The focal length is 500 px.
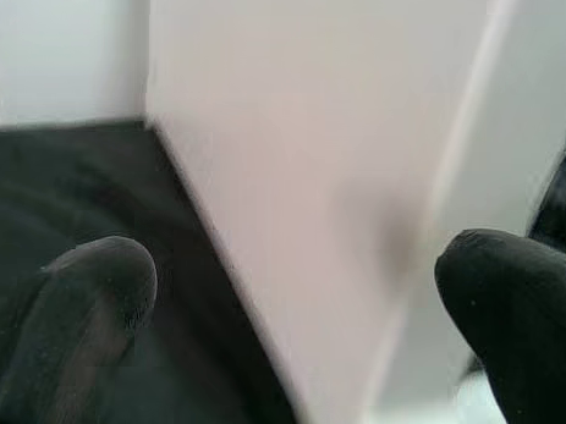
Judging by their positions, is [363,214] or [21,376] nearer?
[21,376]

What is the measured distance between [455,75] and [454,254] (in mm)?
46

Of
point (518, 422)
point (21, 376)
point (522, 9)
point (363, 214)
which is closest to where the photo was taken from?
point (21, 376)

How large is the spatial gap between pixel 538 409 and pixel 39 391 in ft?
0.225

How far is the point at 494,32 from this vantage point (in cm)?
11.1

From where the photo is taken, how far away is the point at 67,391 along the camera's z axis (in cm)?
6.2

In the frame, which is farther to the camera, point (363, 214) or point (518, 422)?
point (363, 214)

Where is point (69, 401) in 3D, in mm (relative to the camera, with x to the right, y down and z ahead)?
(-28, 25, 62)

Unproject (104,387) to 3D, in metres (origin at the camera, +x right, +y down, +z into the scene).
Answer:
(-0.029, 0.029, 0.079)

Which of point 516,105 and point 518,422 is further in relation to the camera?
point 516,105

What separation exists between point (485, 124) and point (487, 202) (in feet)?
0.063

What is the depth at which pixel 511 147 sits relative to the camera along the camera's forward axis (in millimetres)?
121

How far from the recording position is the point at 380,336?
0.517 feet

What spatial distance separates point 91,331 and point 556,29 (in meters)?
0.111

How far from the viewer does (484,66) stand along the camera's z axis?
4.47 inches

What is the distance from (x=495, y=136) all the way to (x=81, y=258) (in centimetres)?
9.4

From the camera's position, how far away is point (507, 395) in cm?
8.2

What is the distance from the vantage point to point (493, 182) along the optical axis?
0.404 ft

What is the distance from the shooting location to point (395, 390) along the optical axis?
166mm

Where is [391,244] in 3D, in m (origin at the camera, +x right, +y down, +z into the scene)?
(0.030, 0.009, 0.140)

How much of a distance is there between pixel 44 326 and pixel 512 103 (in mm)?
107

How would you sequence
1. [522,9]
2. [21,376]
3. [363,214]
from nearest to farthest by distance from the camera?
[21,376] < [522,9] < [363,214]

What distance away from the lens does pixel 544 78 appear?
0.116 meters
